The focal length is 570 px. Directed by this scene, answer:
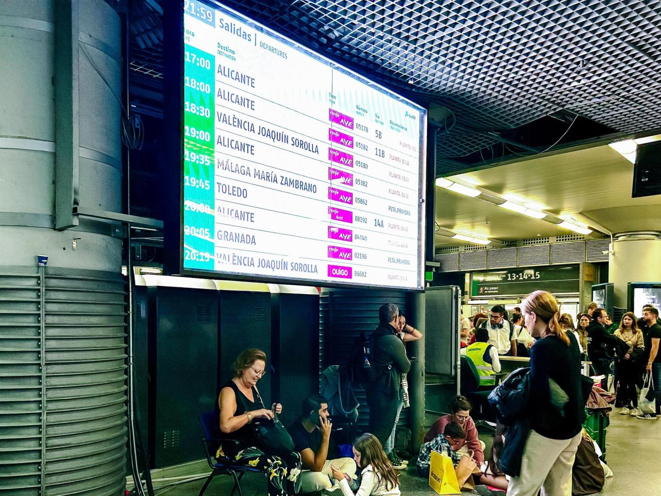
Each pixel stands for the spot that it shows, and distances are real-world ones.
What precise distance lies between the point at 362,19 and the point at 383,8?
0.20 meters

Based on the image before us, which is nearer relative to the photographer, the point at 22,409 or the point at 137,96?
the point at 22,409

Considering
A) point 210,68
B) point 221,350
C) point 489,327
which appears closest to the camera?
point 210,68

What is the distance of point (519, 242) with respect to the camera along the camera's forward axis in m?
18.9

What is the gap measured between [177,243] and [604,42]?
3.15 m

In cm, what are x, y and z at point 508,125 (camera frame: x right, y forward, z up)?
(174, 556, 120)

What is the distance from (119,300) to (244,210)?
83 centimetres

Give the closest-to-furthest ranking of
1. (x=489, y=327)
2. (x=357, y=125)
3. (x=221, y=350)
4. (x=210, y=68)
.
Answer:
(x=210, y=68), (x=357, y=125), (x=221, y=350), (x=489, y=327)

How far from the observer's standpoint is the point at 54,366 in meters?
2.65

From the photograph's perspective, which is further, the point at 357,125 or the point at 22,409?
the point at 357,125

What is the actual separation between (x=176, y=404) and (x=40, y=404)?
203cm

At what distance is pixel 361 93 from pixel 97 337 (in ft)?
8.11

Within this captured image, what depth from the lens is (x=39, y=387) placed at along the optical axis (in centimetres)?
259

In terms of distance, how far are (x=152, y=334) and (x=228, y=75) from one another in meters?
2.23

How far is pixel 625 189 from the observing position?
36.3 feet

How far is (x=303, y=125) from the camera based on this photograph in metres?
3.61

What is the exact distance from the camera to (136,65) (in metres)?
4.26

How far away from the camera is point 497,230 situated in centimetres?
1689

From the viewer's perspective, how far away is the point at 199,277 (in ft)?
9.90

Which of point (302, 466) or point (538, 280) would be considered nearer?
point (302, 466)

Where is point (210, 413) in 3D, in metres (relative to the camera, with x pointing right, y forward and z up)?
(-0.74, 3.51, -1.02)

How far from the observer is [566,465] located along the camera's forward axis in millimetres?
3103

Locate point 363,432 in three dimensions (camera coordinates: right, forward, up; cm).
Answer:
(29, 507, -164)
